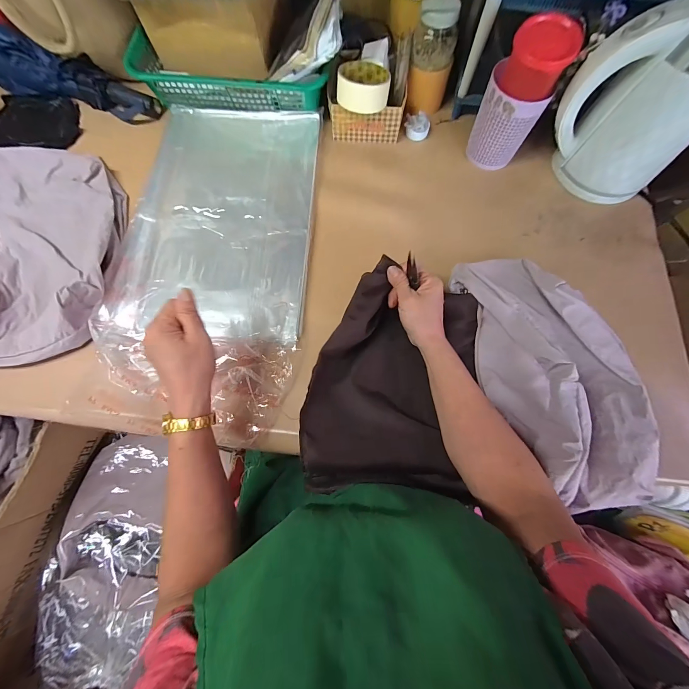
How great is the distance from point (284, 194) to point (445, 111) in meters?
0.358

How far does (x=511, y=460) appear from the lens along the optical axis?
1.080 ft

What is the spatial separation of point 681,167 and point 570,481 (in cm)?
66.0

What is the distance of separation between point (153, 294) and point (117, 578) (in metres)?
0.600

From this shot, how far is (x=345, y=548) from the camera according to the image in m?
0.241

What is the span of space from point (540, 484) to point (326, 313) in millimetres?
344

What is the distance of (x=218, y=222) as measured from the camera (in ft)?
1.571

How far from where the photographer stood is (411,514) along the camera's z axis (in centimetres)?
28.2

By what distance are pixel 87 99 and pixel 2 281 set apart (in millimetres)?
393

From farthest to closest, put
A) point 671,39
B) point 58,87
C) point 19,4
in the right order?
point 58,87
point 19,4
point 671,39

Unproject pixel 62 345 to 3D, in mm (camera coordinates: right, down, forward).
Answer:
(-401, 2, 425)

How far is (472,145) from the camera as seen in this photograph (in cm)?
52.1

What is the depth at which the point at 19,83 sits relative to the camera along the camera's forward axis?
56.9 cm

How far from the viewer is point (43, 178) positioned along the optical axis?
0.510 metres

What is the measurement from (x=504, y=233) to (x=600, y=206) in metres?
0.172

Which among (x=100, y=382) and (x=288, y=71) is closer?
(x=100, y=382)

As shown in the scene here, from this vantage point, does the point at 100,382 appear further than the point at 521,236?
No

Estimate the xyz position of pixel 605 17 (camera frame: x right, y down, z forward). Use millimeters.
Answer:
(357, -447, 409)

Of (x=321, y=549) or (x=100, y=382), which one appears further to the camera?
(x=100, y=382)

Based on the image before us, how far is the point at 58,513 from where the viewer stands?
0.660m

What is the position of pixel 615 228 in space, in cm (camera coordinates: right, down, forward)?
(44.1, -18.9, 48.6)

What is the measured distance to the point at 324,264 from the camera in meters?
0.498

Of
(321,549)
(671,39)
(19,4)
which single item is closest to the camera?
(321,549)
